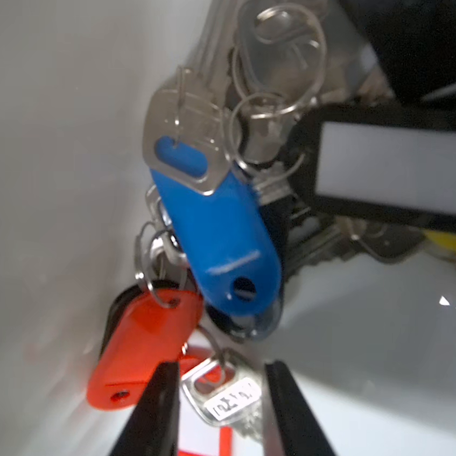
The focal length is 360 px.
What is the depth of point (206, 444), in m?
0.12
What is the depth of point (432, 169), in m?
0.07
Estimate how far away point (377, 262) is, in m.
0.09
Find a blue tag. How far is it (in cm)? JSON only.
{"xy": [214, 242], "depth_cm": 8.9}
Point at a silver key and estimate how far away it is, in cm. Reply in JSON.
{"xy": [229, 398], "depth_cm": 10.9}
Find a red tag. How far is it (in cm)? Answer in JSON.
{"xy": [142, 348], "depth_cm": 9.9}
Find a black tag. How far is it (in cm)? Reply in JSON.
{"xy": [404, 174], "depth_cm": 7.2}
